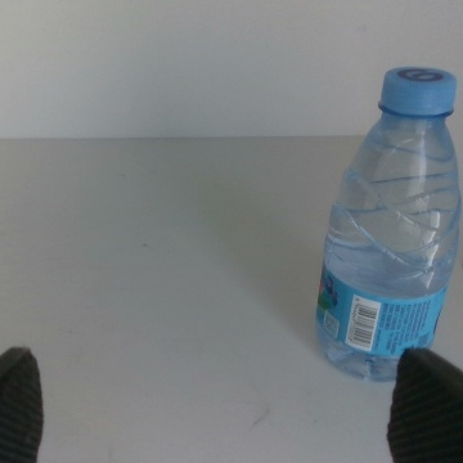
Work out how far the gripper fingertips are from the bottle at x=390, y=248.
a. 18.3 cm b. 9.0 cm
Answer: a.
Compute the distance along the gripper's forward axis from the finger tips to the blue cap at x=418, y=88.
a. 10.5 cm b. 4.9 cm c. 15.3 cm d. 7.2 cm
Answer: c.
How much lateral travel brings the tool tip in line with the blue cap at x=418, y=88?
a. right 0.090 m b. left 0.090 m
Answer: a.
